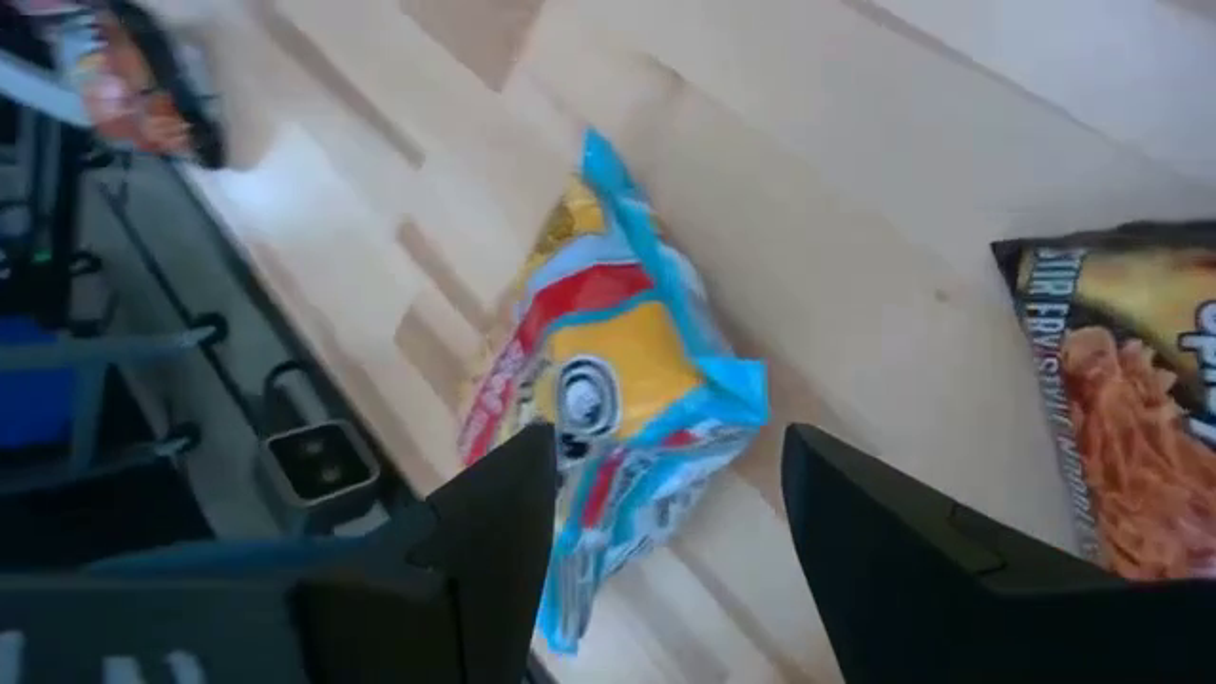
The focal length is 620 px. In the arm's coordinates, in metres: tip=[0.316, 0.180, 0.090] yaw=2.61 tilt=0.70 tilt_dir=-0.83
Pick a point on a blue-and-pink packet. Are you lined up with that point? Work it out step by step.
Blue-and-pink packet: at (608, 382)
Where the gripper would land if lowered straight down: (745, 419)
Gap right in the picture ≈ -0.036 m
Gap up in the picture ≈ 0.003 m
Picture right, in the arm's axes = (cos(yaw), sin(yaw)) = (cos(2.61), sin(2.61)) = (-0.862, 0.507)
Picture up, in the arm's axes = (-sin(yaw), cos(yaw)) = (-0.507, -0.862)
Move = gap right * picture right + gap up * picture up = -0.036 * (-0.862, 0.507) + 0.003 * (-0.507, -0.862) = (0.030, -0.021) m
Target = tip + move = (0.316, 0.180) + (0.030, -0.021) = (0.346, 0.159) m
Length of the move = sqrt(0.030^2 + (-0.021)^2) = 0.037 m
Lined up (within 0.02 m)? 0.037 >= 0.02, so no
